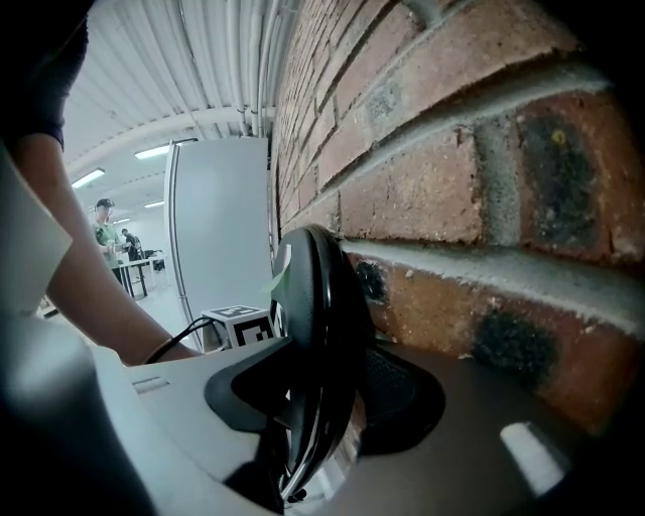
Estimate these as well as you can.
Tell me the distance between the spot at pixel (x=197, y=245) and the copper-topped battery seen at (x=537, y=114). I can't spot any copper-topped battery.
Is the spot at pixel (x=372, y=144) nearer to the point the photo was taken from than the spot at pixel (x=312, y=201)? Yes
